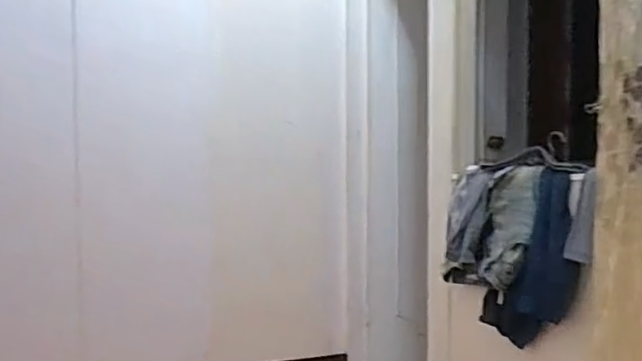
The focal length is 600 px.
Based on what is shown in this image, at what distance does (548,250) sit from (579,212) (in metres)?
0.10

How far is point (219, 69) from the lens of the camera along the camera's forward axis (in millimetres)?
2299

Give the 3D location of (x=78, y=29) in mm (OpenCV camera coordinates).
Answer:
(-784, -487, 1993)

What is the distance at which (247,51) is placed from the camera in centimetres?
231.6

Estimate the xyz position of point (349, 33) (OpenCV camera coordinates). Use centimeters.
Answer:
(10.9, -55.5, 231.6)

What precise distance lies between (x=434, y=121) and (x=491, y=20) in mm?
881

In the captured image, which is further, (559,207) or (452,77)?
(452,77)

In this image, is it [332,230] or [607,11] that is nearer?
[607,11]

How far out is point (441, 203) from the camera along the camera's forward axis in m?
1.71

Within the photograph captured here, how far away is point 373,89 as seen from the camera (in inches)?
91.42

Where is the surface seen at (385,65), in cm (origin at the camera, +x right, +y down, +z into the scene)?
(24.7, -43.7, 232.4)

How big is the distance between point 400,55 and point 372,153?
1.284 ft

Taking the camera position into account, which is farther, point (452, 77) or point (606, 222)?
point (452, 77)

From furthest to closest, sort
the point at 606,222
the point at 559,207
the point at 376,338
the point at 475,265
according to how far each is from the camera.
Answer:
1. the point at 376,338
2. the point at 475,265
3. the point at 559,207
4. the point at 606,222

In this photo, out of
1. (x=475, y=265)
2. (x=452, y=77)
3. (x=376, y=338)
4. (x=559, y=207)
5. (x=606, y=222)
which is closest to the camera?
(x=606, y=222)

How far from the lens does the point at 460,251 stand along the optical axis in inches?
58.21

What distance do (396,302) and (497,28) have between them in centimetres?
116.0

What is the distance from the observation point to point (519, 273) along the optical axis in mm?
1338

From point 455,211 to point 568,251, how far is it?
1.185 feet

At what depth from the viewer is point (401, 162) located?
2.33 meters

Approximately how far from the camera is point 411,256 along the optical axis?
2.33 meters

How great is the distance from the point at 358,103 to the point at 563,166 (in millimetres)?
1133

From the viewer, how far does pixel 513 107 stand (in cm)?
244.6
